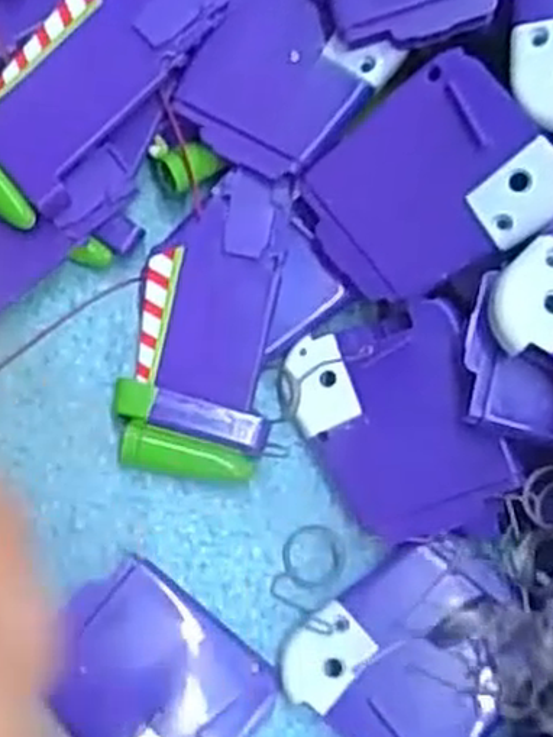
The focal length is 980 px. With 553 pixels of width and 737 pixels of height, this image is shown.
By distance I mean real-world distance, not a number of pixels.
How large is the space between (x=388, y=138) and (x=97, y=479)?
12.6 centimetres

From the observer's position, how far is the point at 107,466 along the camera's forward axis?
0.283 metres

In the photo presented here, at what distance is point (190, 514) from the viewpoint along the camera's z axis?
0.923ft

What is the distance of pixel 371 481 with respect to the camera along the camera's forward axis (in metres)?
0.278

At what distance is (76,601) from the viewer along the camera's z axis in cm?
26.7

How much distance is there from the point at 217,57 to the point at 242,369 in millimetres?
90

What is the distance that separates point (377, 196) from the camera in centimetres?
27.4

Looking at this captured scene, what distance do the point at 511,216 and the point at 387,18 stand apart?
6.2 centimetres

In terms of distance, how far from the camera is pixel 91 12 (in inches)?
10.89

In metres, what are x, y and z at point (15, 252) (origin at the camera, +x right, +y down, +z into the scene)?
(-0.077, -0.034, 0.279)

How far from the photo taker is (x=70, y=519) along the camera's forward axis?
0.903ft

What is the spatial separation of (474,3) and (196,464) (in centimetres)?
14.2

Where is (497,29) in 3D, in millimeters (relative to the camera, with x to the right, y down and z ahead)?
(57, -89, 269)

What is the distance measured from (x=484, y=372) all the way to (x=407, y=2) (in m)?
0.099

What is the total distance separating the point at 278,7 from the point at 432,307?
9.5 cm

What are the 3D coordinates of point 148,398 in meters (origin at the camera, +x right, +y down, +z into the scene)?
(-0.037, 0.009, 0.276)

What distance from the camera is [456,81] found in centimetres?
26.2

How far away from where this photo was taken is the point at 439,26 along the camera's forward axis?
0.266 metres
